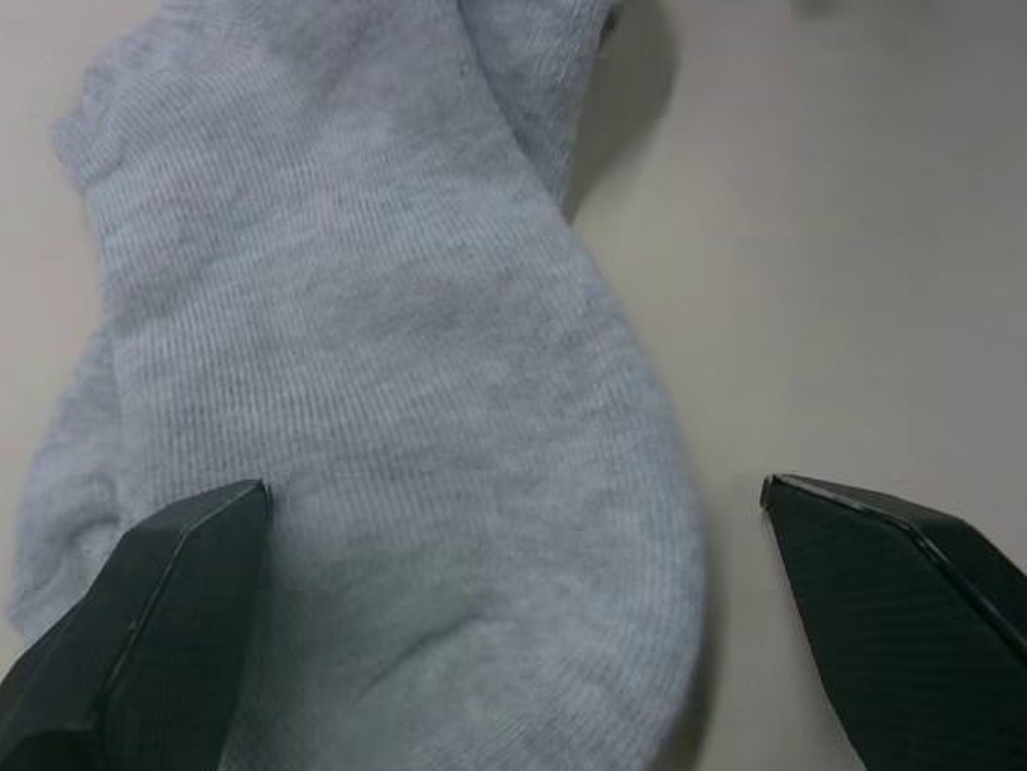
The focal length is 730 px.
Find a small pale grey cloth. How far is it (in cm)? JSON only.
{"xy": [360, 314], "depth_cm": 10.6}
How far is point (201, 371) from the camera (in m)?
0.106
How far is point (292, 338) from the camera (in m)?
0.106
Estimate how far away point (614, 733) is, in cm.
8.3
